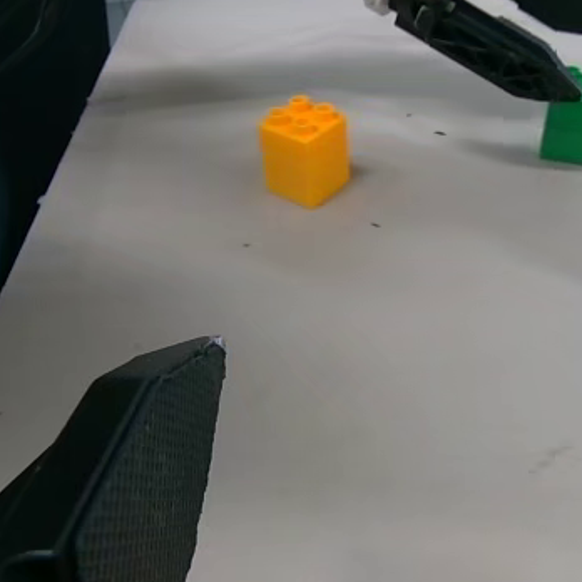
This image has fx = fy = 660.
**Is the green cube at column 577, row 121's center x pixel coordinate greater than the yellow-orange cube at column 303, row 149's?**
Yes

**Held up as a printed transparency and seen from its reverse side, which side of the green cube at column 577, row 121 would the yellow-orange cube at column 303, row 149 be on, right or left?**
Right

